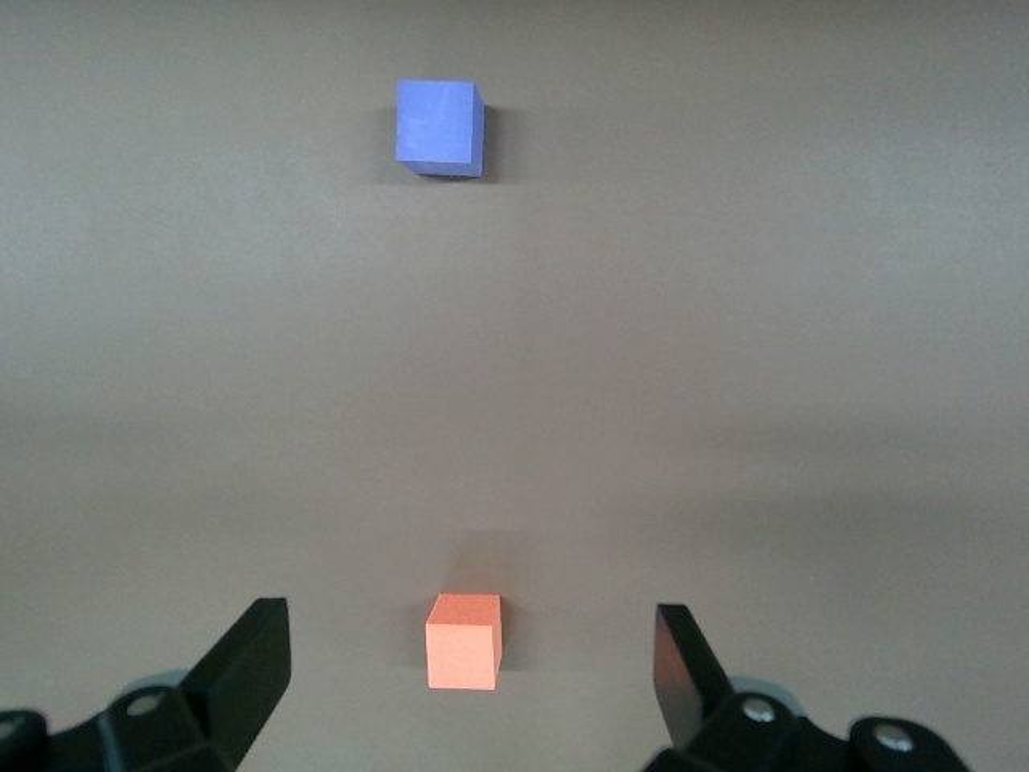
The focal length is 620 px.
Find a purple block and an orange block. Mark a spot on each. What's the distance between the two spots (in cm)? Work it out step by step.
Purple block: at (438, 126), depth ~ 47.8 cm
Orange block: at (465, 640), depth ~ 55.3 cm
Offset in the image plane ~ 42.8 cm
Depth offset = 55.3 - 47.8 = 7.5 cm
Total distance = sqrt(offset in the image plane**2 + depth offset**2) = sqrt(42.8**2 + 7.5**2) = 43.5 cm
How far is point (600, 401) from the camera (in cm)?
56.6
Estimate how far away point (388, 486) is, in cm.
59.6
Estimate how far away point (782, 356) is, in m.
0.547
